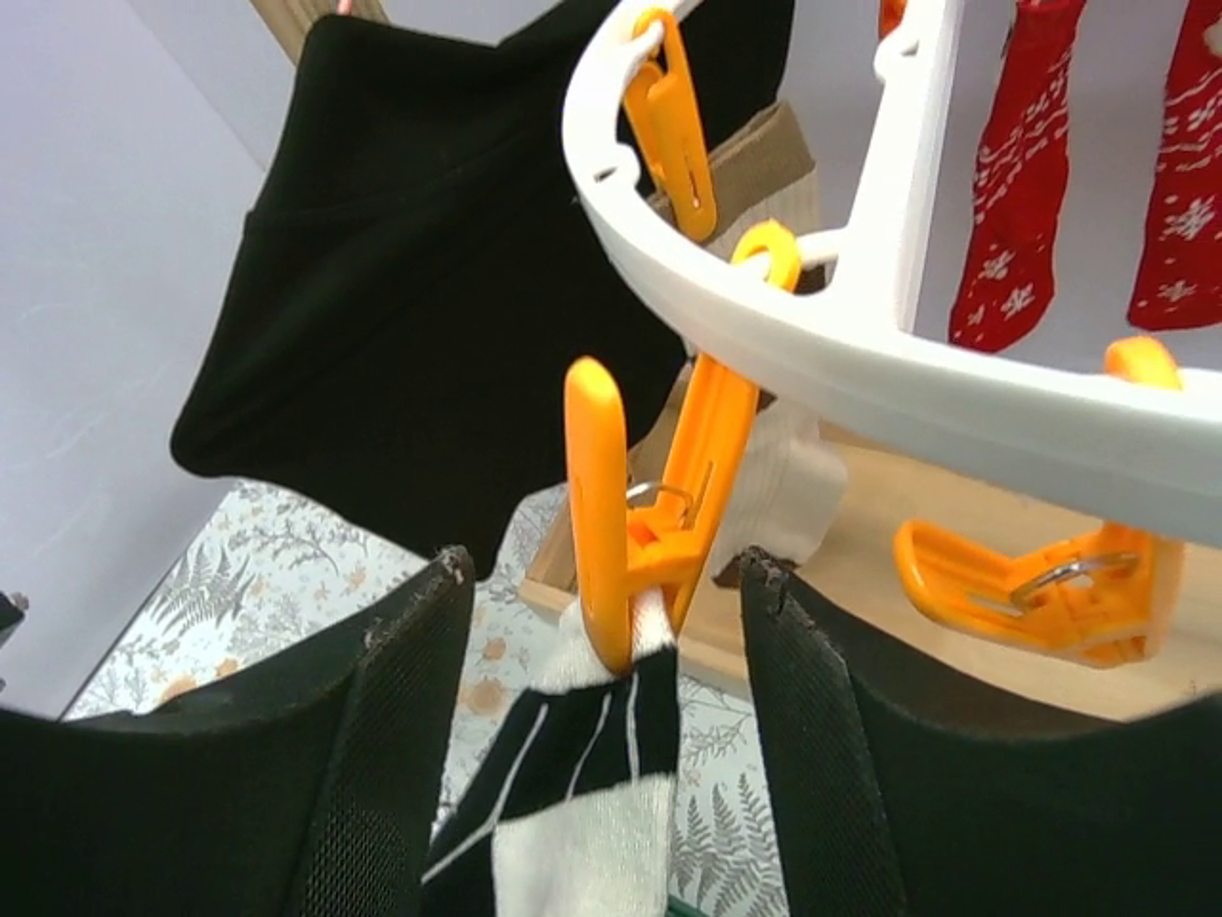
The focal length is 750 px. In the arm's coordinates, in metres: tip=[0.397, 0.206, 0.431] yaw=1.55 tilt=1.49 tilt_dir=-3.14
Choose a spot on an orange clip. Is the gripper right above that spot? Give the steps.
Orange clip: pixel (613, 568)
Going straight down, the gripper lands at: (814, 856)
Error right in the image ≈ 0.011 m, ignoring height (the point only appears left of the landing spot because of the viewpoint)
Error up in the image ≈ -0.017 m, ignoring height (the point only appears above the landing spot because of the viewpoint)
Image right, in the arm's axes = (cos(yaw), sin(yaw)) = (cos(1.55), sin(1.55)) = (0.021, 1.000)
Image up, in the arm's axes = (-sin(yaw), cos(yaw)) = (-1.000, 0.021)
Move = error right × image right + error up × image up = 0.011 × (0.021, 1.000) + (-0.017) × (-1.000, 0.021) = (0.017, 0.011) m
New position = tip + move = (0.397, 0.206) + (0.017, 0.011) = (0.414, 0.217) m
Length of the move = √(0.017² + 0.011²) = 0.02025 m
Lined up (within 0.02 m)? 0.02025 ≥ 0.02, so no
